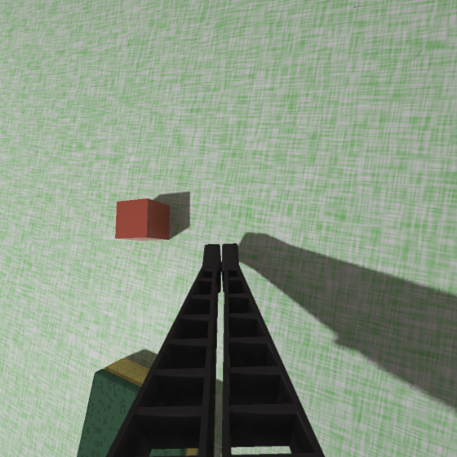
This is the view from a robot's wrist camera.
lateral gap from the gripper to the cube near <142, 220>	0.050 m to the left.
fingertips to the point at <249, 122>	0.090 m.
L/R offset from the gripper to the point at <65, 92>	0.144 m to the left.
the point at <128, 1> offset from gripper (L/R)	0.080 m to the left.
